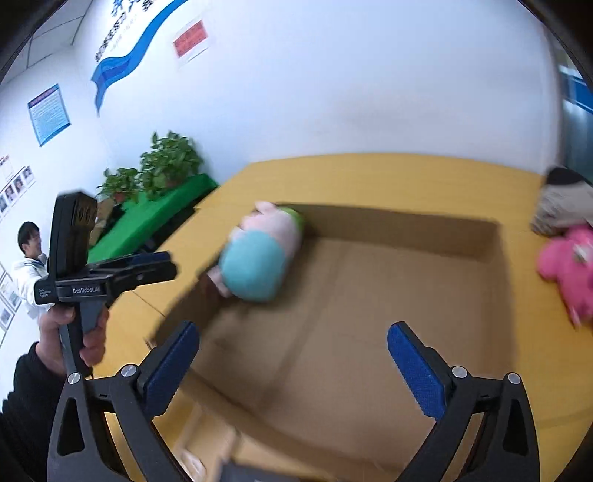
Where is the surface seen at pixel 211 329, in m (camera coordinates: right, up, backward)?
(-0.141, -0.124, -0.354)

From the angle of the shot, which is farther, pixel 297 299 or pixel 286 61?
pixel 286 61

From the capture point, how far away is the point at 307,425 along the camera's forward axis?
212 mm

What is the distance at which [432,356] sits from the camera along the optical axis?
75mm

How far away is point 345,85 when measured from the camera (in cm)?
53.8

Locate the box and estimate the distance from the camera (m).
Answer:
(370,297), 0.320 m

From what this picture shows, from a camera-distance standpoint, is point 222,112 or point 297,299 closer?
point 297,299

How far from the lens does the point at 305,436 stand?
202mm

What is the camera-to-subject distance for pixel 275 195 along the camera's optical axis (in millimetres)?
613

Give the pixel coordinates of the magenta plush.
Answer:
(567, 267)

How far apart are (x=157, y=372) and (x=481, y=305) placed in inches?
14.25

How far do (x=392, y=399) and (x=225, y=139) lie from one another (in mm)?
985

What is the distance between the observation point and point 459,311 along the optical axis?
251 mm

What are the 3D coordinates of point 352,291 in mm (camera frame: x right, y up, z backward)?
(86, -53, -337)

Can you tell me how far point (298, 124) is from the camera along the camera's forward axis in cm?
69.4

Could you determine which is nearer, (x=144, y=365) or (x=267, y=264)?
(x=144, y=365)

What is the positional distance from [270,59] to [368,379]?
0.848 m

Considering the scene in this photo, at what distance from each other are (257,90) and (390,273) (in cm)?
72.4

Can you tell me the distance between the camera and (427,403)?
0.216ft
